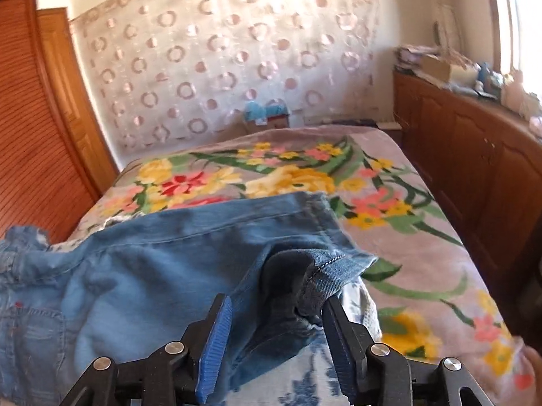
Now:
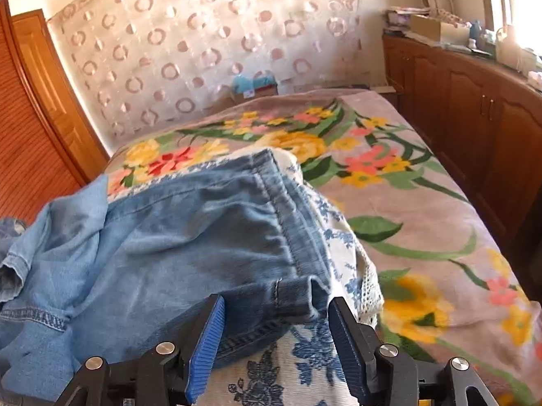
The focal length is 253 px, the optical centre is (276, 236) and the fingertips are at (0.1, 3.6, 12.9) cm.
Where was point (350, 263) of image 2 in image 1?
[355, 302]
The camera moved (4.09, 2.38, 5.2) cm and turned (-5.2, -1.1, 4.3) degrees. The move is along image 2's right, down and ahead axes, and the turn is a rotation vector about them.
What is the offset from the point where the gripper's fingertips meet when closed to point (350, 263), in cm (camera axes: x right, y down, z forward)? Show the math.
In image 1: (355, 302)
Lens distortion: too large to triangulate
Estimated depth ≈ 37.4 cm
Right of the camera ≈ 11.4 cm
Down from the camera ≈ 4.2 cm
From the fingertips = (right, down, depth) - fingertips = (11.4, 4.2, 37.4) - (0.1, 3.6, 12.9) = (11.3, 0.6, 24.5) cm
Is that point where the fingertips would close? no
